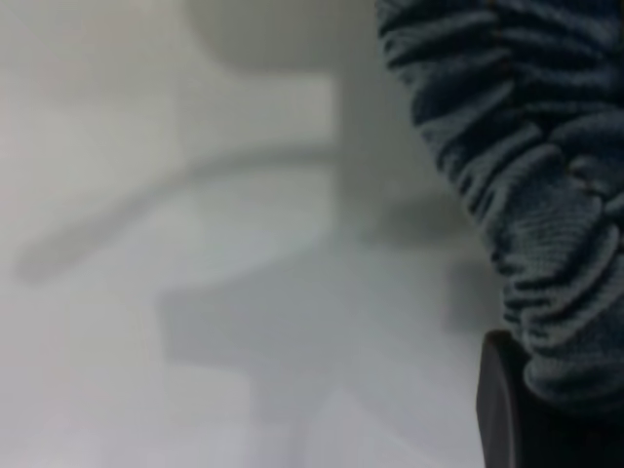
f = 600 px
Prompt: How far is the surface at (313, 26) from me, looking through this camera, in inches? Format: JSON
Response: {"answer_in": 9.1}

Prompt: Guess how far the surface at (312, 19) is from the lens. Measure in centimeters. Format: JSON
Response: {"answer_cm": 23.0}

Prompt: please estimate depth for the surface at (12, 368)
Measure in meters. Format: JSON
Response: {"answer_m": 0.252}

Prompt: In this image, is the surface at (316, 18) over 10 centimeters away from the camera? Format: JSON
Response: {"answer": true}

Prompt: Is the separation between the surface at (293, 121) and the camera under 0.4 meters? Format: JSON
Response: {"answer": true}

